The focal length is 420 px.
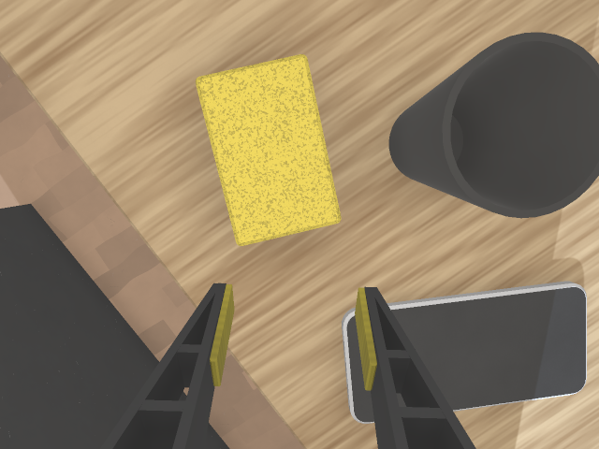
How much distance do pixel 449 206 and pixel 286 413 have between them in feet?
0.543

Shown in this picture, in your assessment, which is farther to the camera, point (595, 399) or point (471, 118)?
point (595, 399)

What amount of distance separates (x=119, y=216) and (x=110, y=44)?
0.674 metres

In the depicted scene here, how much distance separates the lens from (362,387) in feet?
0.845

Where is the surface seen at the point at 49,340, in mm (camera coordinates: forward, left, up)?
(633, 384, -179)

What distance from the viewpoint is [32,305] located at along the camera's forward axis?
2.127 ft

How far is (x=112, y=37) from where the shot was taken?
22.5 centimetres

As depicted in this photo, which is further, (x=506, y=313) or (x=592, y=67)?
(x=506, y=313)

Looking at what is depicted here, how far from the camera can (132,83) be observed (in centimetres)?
22.9

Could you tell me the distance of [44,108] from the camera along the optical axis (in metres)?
0.227

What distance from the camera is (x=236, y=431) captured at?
928 mm

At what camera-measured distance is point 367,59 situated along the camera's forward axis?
0.782ft

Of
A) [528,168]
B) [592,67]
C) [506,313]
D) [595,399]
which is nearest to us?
[592,67]

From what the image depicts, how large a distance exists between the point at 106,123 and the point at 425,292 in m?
0.213

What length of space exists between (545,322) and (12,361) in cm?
62.0

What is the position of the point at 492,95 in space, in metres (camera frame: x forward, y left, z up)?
(0.203, -0.094, 0.062)

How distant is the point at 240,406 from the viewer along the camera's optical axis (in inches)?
36.24
